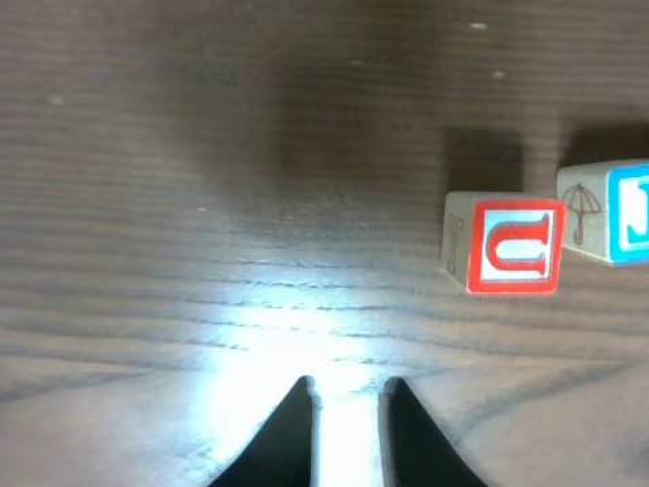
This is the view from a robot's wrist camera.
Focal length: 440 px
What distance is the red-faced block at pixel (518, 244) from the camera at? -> 131 mm
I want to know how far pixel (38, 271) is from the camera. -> 161 mm
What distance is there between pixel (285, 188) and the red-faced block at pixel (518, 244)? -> 80 mm
